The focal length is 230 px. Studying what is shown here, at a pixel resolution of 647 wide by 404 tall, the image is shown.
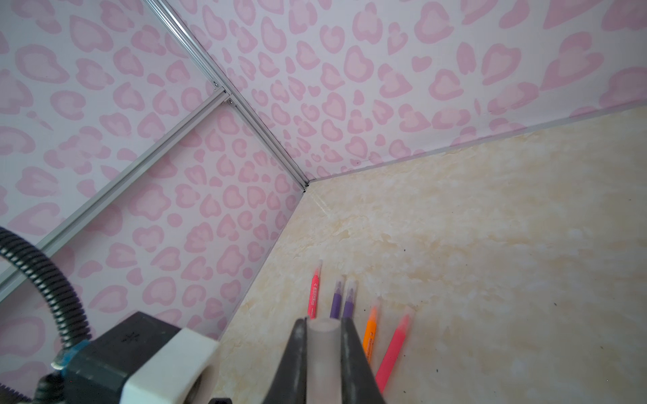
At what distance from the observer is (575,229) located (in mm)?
290

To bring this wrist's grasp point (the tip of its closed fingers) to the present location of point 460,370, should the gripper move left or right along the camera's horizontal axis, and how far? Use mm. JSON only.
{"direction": "right", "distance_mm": 168}

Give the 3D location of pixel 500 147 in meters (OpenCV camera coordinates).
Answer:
(0.347, -0.101, 0.438)

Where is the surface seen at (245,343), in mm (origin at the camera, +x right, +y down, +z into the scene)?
(-174, 300, 516)

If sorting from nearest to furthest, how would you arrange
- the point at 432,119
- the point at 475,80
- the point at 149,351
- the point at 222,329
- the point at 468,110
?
1. the point at 149,351
2. the point at 475,80
3. the point at 468,110
4. the point at 432,119
5. the point at 222,329

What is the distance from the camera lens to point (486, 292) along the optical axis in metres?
0.304

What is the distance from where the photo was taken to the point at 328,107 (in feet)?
2.054

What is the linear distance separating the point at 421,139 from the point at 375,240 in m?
0.279

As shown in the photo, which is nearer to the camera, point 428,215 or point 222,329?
point 428,215

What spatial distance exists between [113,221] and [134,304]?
0.193 meters

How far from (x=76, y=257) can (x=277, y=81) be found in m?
0.606

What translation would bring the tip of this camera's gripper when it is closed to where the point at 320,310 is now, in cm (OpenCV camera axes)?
(-0.1, 15.0, 35.5)

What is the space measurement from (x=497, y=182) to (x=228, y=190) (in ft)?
2.248

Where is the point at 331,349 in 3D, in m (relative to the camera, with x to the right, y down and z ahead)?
(0.003, 0.045, 0.074)

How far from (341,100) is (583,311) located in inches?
21.75

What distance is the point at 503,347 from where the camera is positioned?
0.261m

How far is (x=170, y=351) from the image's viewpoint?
0.309 feet

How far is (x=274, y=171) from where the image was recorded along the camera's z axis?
2.749ft

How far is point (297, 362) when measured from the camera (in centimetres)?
6.5

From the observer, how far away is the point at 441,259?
0.369 meters

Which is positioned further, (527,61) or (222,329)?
(222,329)

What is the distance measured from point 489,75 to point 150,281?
859mm

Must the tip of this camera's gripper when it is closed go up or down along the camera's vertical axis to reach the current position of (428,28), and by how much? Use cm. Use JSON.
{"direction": "up", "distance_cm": 34.9}

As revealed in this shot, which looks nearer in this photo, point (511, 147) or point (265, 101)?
point (511, 147)

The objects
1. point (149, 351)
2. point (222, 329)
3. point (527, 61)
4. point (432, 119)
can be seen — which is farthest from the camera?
point (222, 329)

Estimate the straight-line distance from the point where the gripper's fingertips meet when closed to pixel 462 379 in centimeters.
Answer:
27.7

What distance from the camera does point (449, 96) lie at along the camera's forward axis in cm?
47.4
